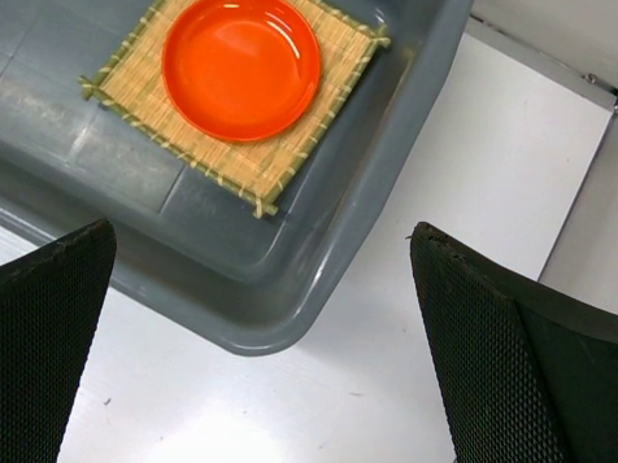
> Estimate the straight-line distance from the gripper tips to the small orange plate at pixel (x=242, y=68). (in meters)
0.369 m.
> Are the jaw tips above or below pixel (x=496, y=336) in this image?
Above.
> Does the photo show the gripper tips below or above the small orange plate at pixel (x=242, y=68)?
Below.
